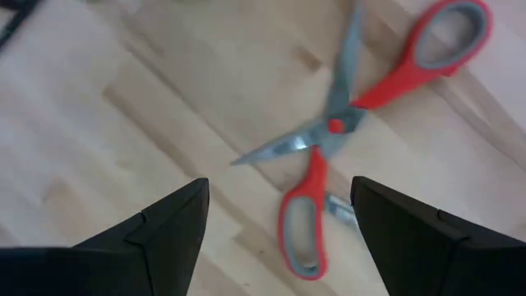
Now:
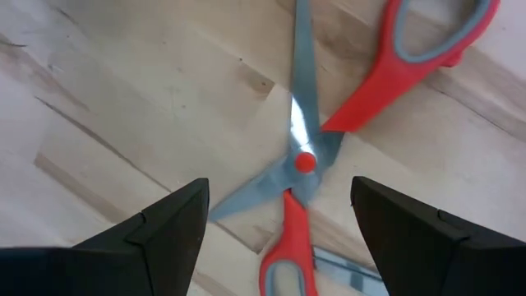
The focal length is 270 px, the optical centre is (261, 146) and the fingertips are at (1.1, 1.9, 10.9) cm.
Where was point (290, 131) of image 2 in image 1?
[327, 102]
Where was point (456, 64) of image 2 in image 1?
[452, 76]
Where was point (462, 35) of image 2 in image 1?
[460, 56]
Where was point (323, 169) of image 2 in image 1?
[346, 134]
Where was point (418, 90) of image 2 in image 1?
[423, 89]
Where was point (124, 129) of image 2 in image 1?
[192, 78]
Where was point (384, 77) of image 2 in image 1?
[403, 76]
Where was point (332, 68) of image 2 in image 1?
[369, 62]
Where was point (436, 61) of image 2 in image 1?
[439, 71]
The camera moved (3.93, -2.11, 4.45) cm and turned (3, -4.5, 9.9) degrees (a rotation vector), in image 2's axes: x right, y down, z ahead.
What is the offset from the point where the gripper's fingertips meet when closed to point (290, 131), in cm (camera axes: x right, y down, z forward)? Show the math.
Same point in image 1: (327, 102)
Lens distortion: small
Corrected for the turn = (327, 102) rotated by (-3, 4.5, -9.9) degrees = (342, 103)
Disparity in x = 342 - 290 = 52 px
Pixels from centre = 342 - 261 = 81 px
Depth = (focal length * move right - pixels from centre * move ahead) / disparity = (270 * 3.93 - 81 * 4.45) / 52 = (1061.1 - 360.45) / 52 = 700.65 / 52 = 13.5 cm
Right of the camera = (x - centre x) * depth / focal length = (290 - 261) * 13.5 / 270 = 1.4 cm
Down from the camera = (y - centre y) * depth / focal length = (131 - 146) * 13.5 / 270 = -0.8 cm
Offset = (right, down, depth) - fingertips = (1.4, -0.8, 13.5) - (1.1, 1.9, 10.9) = (0.3, -2.7, 2.6) cm
Would the fingertips close on that exact spot? no
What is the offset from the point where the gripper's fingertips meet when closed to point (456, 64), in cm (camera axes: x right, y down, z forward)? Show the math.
Same point in image 1: (452, 76)
Lens distortion: small, but the point shifts too little to triangulate reliably
Depth by eye: about 11.5 cm
Right of the camera = (x - centre x) * depth / focal length = (456 - 261) * 11.5 / 270 = 8.3 cm
Down from the camera = (y - centre y) * depth / focal length = (64 - 146) * 11.5 / 270 = -3.5 cm
Offset = (right, down, depth) - fingertips = (8.3, -3.5, 11.5) - (1.1, 1.9, 10.9) = (7.2, -5.4, 0.6) cm
Would the fingertips close on that exact spot? no
